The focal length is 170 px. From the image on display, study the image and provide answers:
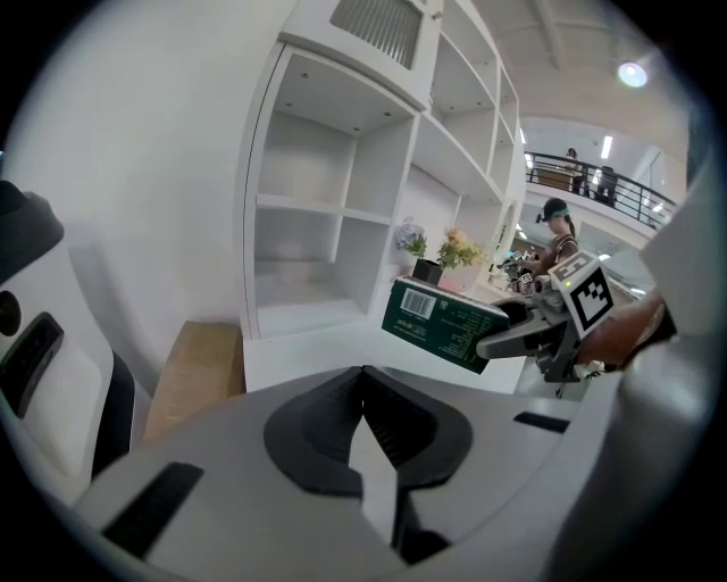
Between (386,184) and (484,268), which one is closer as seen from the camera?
(386,184)

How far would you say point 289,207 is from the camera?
0.769ft

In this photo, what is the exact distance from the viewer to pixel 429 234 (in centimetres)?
81.4

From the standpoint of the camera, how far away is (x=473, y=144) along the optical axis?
0.48 metres

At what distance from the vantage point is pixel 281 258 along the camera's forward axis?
19.24 inches

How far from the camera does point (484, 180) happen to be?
1.619 ft

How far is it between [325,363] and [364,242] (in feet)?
0.98

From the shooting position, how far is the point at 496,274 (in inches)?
50.68

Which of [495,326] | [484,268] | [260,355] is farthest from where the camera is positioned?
[484,268]

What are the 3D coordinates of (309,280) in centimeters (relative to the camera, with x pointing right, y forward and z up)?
(-17.4, 55.7, 2.6)

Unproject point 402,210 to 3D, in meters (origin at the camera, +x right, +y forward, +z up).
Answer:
(0.168, 0.660, 0.317)

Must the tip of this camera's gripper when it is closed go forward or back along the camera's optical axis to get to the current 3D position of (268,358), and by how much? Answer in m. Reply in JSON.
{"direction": "forward", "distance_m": 0.157}

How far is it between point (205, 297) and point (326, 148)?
0.55m

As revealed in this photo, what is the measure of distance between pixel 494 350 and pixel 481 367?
0.145 feet

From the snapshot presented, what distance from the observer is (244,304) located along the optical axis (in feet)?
0.86

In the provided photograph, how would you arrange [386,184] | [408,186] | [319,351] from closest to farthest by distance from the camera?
[319,351] → [386,184] → [408,186]

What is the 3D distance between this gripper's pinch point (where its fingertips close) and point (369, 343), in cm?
26.5

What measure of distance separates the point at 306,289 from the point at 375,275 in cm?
22.5

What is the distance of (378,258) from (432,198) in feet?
1.84

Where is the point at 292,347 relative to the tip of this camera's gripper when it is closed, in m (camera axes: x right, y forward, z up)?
(-0.141, 0.196, -0.061)

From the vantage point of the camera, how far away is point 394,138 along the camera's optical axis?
0.31 m

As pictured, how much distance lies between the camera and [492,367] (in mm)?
349

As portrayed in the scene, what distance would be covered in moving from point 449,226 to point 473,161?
1.633ft

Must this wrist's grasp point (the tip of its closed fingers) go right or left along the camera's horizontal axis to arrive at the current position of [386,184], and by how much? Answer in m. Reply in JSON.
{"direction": "right", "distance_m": 0.048}

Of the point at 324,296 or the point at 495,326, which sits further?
the point at 324,296

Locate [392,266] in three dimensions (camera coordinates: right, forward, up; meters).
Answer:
(0.135, 0.745, 0.094)

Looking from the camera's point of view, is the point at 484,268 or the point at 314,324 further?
the point at 484,268
